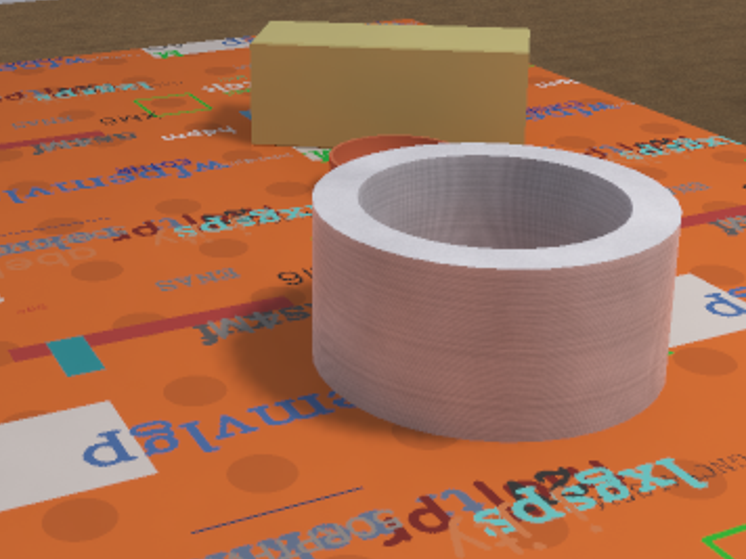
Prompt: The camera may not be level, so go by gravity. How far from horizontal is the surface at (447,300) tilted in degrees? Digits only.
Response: 90

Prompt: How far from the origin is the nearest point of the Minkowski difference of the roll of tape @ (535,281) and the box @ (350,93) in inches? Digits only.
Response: 5.2

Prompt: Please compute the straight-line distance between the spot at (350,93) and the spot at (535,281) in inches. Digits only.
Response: 9.6

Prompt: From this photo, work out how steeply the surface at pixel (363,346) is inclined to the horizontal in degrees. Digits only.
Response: 90

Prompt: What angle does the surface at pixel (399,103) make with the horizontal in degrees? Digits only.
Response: 90

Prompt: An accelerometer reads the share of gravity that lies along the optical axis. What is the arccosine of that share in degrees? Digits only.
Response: 66

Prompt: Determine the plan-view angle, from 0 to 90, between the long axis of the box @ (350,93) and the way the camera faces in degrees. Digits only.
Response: 84

